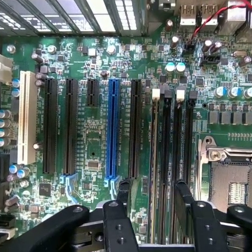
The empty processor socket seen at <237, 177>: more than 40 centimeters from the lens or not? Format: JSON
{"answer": false}
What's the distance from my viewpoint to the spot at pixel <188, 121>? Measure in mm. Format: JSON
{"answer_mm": 187}
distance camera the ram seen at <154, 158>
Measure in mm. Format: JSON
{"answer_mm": 192}
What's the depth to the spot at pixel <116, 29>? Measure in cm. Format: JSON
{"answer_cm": 18.7}
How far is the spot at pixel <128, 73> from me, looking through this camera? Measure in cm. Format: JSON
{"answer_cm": 19.8}
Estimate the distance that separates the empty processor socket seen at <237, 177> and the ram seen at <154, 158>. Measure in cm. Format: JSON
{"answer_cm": 7.7}
